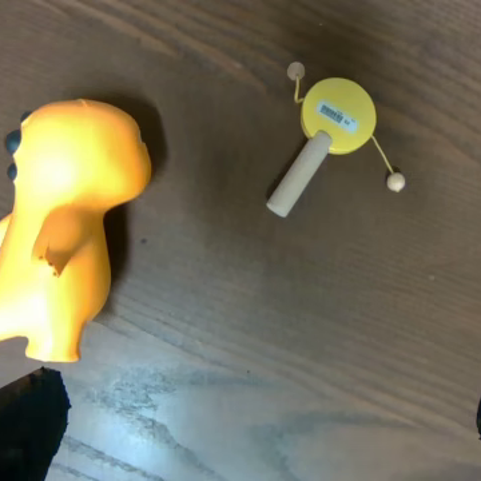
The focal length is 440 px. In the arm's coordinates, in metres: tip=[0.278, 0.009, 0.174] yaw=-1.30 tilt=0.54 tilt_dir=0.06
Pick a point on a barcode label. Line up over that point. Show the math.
Barcode label: pixel (326, 108)
Going straight down, the gripper lands at: (228, 313)
Gap right in the picture ≈ 0.060 m
Gap up in the picture ≈ 0.133 m
Picture right, in the arm's axes = (cos(yaw), sin(yaw)) = (cos(-1.30), sin(-1.30)) = (0.267, -0.964)
Picture up, in the arm's axes = (-sin(yaw), cos(yaw)) = (0.964, 0.267)
Move = gap right × picture right + gap up × picture up = 0.060 × (0.267, -0.964) + 0.133 × (0.964, 0.267) = (0.144, -0.022) m
Goal = tip + move = (0.278, 0.009) + (0.144, -0.022) = (0.422, -0.013) m
Length of the move = √(0.144² + (-0.022)²) = 0.146 m
Lined up already (within 0.02 m)? 0.146 ≥ 0.02, so no
